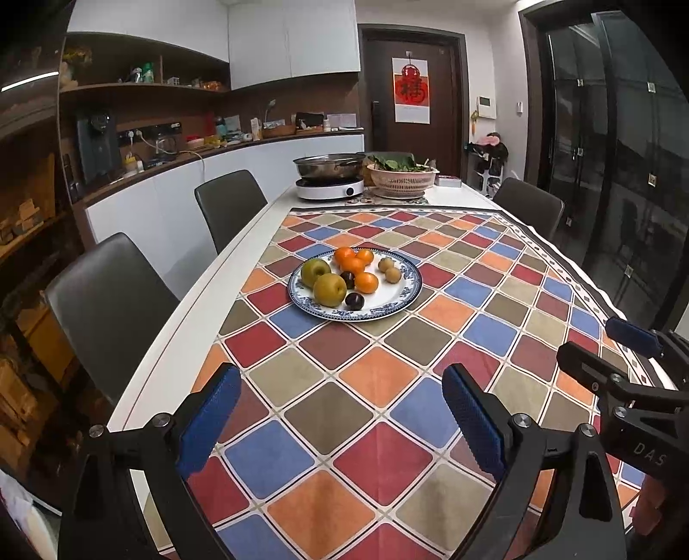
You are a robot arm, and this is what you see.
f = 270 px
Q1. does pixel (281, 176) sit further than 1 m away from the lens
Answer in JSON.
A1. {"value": true}

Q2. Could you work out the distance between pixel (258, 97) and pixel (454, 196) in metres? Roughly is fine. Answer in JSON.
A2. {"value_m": 1.9}

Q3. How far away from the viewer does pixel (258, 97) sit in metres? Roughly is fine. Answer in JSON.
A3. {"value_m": 1.7}

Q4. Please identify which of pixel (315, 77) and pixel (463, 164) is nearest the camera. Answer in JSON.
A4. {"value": "pixel (315, 77)"}

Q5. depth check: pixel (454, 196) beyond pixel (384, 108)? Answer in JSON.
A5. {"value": false}

